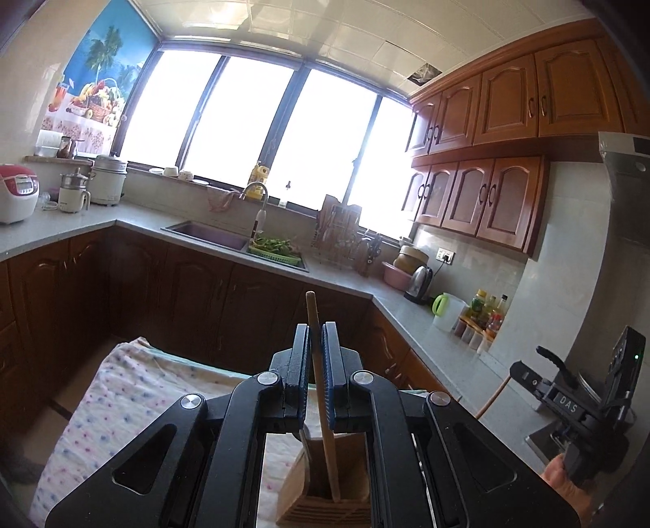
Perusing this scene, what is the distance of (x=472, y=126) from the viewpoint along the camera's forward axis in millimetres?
926

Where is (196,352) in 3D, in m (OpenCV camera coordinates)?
(-0.650, 0.482, 1.240)

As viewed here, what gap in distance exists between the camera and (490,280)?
1109 mm

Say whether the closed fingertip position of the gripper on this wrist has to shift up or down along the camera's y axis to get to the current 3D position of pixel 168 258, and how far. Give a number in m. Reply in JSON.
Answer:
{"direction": "up", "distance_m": 0.074}

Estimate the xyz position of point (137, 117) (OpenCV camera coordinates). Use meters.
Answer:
(-1.468, -1.250, 1.437)

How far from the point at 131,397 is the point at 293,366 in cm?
40.2

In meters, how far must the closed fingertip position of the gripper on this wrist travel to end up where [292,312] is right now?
1.135

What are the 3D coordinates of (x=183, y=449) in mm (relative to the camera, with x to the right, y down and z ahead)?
(-33, 47, 45)

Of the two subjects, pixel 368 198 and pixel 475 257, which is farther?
pixel 368 198

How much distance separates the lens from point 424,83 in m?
1.316

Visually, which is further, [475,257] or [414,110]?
[414,110]

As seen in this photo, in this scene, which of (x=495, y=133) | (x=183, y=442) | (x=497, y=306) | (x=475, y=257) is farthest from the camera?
(x=475, y=257)

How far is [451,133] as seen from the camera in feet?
3.637

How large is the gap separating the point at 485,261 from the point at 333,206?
3.192 feet

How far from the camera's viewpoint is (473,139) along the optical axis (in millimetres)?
923

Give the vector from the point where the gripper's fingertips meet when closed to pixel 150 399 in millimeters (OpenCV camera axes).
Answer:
(-273, 188, 182)

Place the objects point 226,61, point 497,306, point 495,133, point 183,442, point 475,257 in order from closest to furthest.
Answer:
point 183,442 → point 495,133 → point 497,306 → point 475,257 → point 226,61

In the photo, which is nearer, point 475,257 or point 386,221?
point 475,257

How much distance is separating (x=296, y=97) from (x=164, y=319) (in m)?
1.784

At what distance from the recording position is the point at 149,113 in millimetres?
1452

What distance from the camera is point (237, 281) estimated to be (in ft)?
3.824

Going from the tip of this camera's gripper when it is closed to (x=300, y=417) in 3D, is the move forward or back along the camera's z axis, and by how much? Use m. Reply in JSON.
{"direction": "back", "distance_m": 0.062}

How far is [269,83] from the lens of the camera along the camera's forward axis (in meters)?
1.571

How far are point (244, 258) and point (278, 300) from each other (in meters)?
0.266

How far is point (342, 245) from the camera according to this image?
5.103ft

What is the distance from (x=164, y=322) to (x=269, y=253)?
699mm

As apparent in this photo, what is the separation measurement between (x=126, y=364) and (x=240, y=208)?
4.495 ft
